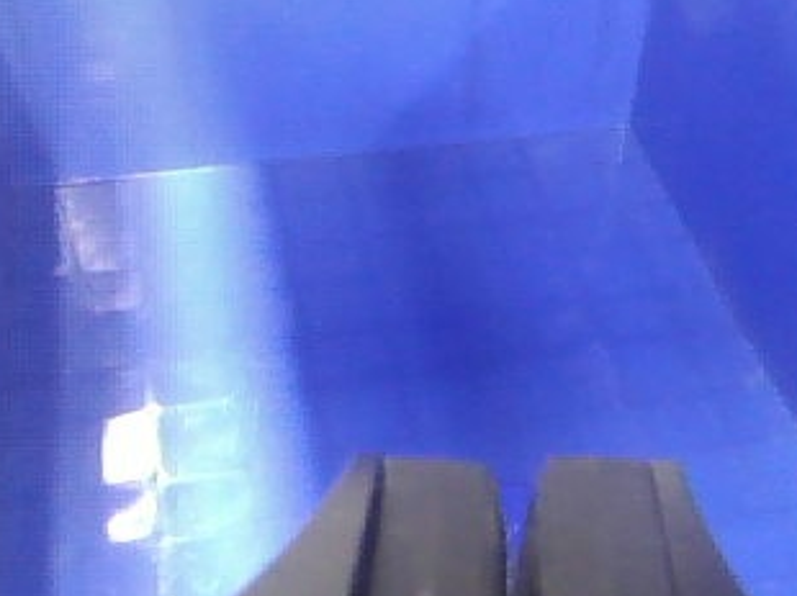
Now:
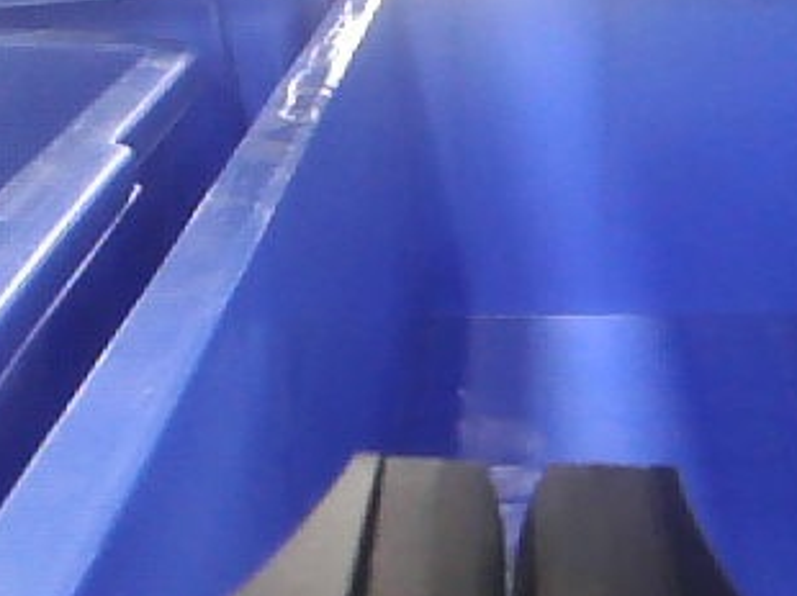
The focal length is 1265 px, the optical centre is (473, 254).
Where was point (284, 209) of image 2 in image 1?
out of view
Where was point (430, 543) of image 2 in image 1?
on the gripper
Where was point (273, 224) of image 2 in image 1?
out of view
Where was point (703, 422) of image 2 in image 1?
[293, 292]
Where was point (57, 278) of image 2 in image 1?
out of view
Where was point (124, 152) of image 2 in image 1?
out of view
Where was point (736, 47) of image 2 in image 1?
out of view
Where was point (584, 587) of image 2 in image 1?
on the gripper
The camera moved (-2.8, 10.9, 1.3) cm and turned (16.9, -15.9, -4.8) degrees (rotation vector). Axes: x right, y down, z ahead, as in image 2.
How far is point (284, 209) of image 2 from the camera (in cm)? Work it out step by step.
Same point in image 1: out of view, so can't triangulate
Depth ≈ 30.6 cm
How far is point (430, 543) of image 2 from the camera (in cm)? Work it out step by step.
Same point in image 1: it moves with the camera, so can't triangulate
Depth ≈ 10.7 cm
